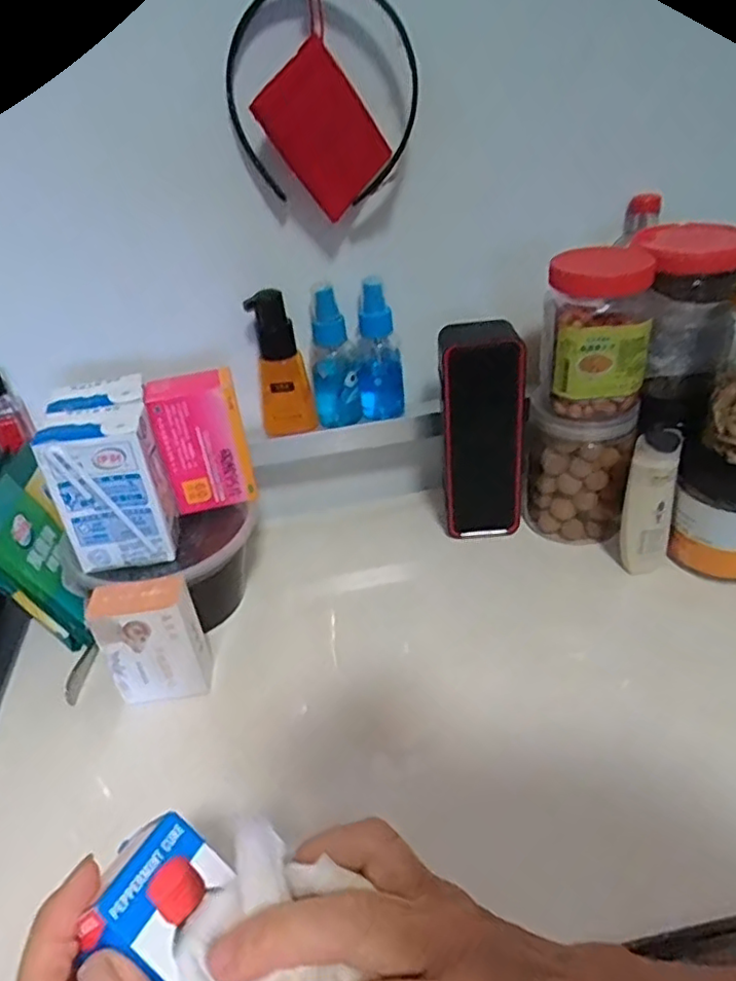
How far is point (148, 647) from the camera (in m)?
0.426
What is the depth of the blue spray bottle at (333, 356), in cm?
54.7
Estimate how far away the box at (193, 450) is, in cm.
48.4
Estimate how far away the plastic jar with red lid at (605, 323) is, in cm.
48.4
